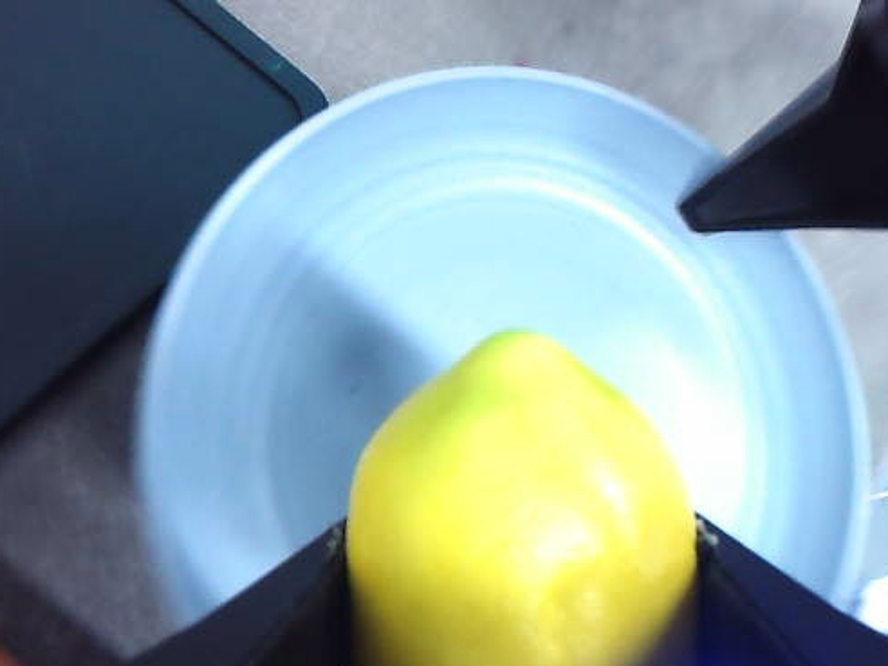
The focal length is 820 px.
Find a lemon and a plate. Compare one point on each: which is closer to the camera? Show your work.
Lemon: at (518, 636), depth ≈ 10.2 cm
Plate: at (475, 249), depth ≈ 25.4 cm
Depths: 10.2 < 25.4
Answer: lemon
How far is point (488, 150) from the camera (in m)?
0.243
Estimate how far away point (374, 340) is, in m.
0.253
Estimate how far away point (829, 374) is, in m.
0.268
